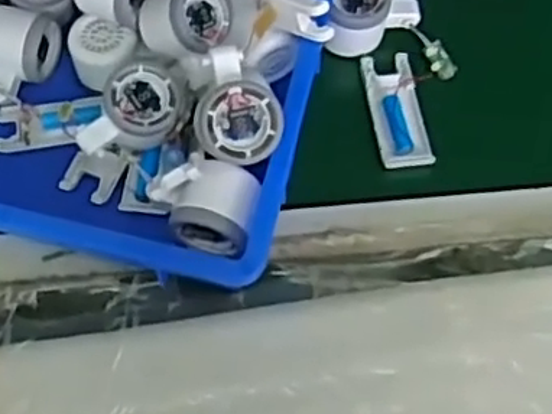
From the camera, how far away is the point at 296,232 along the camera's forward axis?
0.643m

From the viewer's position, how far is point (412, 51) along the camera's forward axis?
701 mm

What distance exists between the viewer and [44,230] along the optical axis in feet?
2.069

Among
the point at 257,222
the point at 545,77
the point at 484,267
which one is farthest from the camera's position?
the point at 545,77

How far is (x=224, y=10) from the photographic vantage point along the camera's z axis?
0.632 meters

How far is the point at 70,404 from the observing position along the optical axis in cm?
57.6

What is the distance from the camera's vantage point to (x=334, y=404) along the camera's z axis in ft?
1.909

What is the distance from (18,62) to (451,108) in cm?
37.6

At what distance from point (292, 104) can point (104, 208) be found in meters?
0.165

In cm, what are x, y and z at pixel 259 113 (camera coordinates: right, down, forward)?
(-1.2, -6.5, 56.8)

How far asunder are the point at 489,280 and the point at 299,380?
0.157 metres

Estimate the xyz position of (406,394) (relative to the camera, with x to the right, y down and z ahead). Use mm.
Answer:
(87, 127, 589)

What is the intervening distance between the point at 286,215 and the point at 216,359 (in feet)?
0.423

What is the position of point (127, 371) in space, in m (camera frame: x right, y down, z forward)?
(-0.105, 0.116, 0.586)

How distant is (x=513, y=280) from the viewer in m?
0.623

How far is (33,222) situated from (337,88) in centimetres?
30.6

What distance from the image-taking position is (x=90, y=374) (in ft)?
1.920

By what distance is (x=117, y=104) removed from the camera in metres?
0.598

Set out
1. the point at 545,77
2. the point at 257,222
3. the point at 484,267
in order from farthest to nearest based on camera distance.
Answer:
the point at 545,77 → the point at 484,267 → the point at 257,222

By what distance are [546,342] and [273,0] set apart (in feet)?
1.005

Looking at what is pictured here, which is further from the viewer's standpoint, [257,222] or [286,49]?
[286,49]

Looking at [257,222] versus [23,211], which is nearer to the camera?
[257,222]
